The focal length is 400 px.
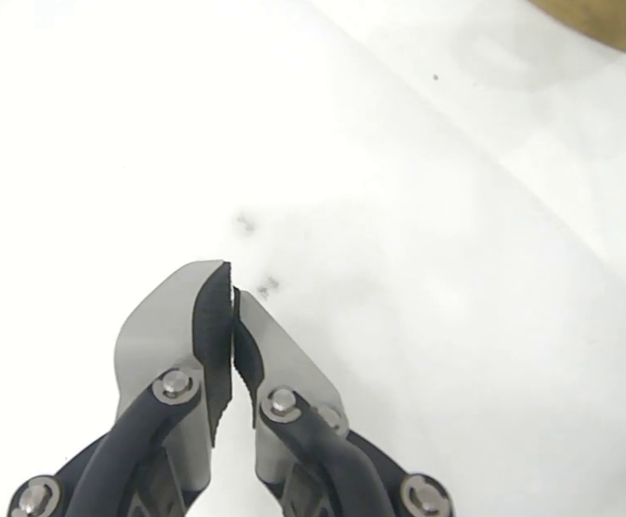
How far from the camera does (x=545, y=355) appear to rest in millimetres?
145

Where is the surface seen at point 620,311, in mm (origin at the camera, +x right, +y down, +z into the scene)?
(101, 18, 143)

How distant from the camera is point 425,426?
0.490 feet

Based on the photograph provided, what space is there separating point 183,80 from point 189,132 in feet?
0.08

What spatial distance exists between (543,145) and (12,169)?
24.3 cm

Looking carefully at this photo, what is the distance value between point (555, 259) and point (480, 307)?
0.03 metres

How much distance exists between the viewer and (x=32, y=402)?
18.0cm

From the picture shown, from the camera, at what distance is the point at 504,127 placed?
0.15 meters

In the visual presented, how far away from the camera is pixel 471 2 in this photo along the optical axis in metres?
0.16

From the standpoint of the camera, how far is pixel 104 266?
17.7 cm

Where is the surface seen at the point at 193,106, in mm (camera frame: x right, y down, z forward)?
(-53, -68, 177)

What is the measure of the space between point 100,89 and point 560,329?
221 mm

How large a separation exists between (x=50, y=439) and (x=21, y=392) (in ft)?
0.10

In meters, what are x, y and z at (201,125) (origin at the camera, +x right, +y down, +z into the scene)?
(-0.049, -0.059, 0.175)

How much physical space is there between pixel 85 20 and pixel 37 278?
0.13m

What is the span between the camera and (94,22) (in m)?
0.19

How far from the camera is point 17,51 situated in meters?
0.20

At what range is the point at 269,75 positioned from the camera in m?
0.17
